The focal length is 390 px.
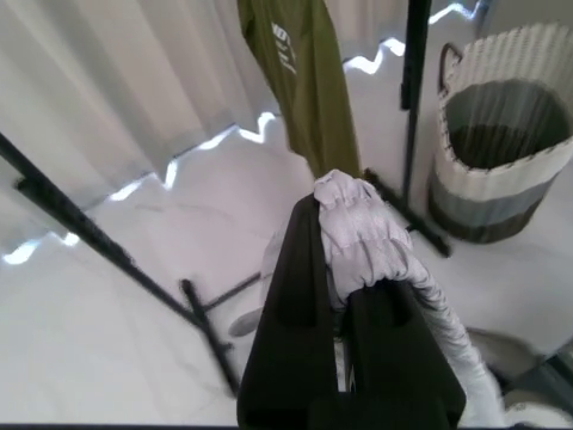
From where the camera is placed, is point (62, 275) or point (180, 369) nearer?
point (180, 369)

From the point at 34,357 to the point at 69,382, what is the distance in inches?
6.73

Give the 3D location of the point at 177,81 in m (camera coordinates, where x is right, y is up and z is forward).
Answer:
(-0.382, 0.467, 1.365)

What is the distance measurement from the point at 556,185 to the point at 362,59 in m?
0.933

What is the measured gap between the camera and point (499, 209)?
3.007 feet

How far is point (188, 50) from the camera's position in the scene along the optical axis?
4.293ft

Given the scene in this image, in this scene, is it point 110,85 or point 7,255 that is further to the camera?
point 7,255

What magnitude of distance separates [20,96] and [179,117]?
1.659 ft

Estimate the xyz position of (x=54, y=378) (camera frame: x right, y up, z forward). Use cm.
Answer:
(-68.8, -48.5, 114.7)

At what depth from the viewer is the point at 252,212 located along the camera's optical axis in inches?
53.76

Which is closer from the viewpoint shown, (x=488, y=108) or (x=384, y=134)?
(x=488, y=108)

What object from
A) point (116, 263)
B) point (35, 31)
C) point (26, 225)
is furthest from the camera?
point (26, 225)

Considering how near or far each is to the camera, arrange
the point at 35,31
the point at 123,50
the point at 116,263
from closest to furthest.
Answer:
the point at 116,263 → the point at 35,31 → the point at 123,50

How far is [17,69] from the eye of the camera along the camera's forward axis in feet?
3.521

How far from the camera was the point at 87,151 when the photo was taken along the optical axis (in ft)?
4.444

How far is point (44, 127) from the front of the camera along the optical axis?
121.9cm

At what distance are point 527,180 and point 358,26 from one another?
1.075 m

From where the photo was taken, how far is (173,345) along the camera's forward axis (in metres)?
1.139

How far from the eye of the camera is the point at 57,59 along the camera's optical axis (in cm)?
110.7

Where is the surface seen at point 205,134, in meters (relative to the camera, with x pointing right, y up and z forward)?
(-0.325, 0.326, 1.577)

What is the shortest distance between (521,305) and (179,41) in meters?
1.296

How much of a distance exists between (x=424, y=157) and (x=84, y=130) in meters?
1.165

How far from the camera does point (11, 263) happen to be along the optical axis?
1.421 meters
